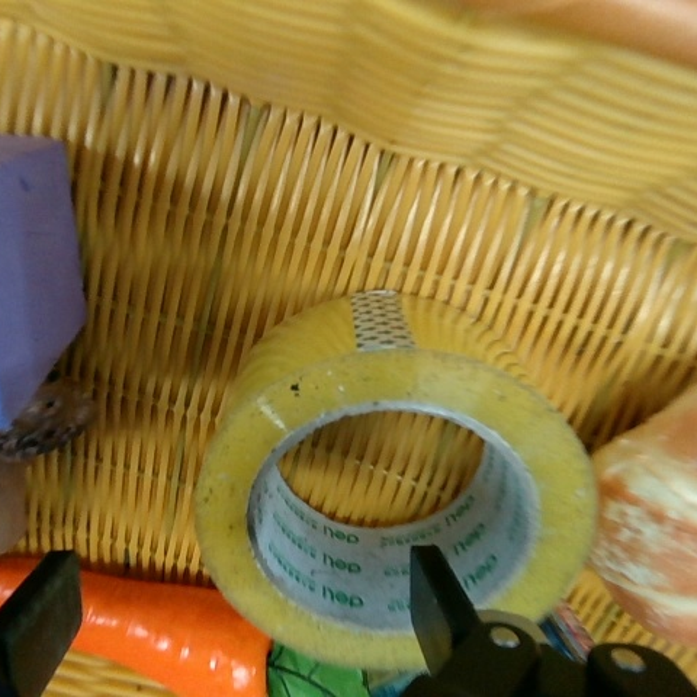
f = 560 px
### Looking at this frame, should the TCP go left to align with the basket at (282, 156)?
No.

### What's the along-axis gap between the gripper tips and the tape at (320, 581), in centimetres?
Something like 2 centimetres.

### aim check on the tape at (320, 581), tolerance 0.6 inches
No.

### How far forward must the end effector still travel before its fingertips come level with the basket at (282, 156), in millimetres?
Estimated 12 millimetres.

